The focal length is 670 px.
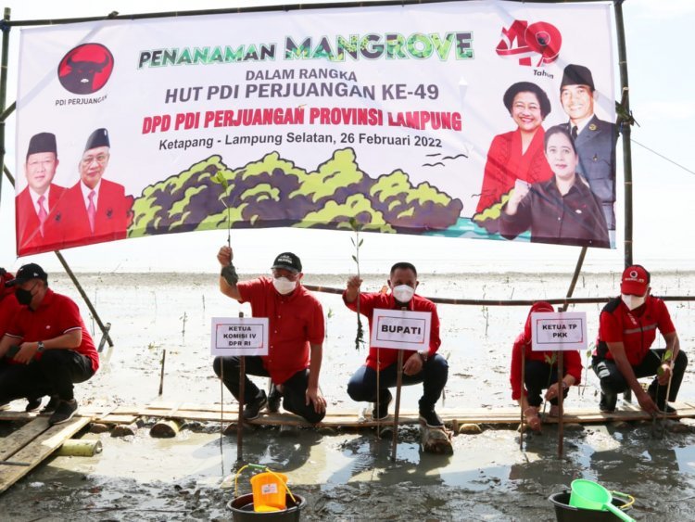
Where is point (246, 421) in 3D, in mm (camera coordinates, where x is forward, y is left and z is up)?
(5586, 843, -1332)

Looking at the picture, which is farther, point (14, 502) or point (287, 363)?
point (287, 363)

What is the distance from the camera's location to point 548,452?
507 cm

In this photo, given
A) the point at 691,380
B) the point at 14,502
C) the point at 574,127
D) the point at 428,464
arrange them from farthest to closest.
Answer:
the point at 691,380
the point at 574,127
the point at 428,464
the point at 14,502

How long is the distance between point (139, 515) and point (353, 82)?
158 inches

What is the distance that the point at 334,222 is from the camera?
19.5 ft

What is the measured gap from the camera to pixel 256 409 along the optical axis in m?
5.67

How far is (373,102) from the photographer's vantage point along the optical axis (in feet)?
19.8

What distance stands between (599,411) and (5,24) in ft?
21.7

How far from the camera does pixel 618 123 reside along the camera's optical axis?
595 centimetres

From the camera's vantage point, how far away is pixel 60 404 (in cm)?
559

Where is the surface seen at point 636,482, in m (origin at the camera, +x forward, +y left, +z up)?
(4.38, -1.88, -1.44)

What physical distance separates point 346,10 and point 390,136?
1308 millimetres

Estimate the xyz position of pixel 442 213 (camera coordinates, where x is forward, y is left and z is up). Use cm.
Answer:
(591, -84, 42)

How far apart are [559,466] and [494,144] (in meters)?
2.77

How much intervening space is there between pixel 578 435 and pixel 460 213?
6.88 ft

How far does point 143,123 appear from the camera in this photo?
6.20m

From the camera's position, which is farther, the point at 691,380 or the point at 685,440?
the point at 691,380

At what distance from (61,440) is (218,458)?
3.90 ft

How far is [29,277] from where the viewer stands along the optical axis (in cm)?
541

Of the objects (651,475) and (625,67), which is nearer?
(651,475)

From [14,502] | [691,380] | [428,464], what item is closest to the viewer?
[14,502]

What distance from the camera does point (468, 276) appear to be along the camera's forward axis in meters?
20.6
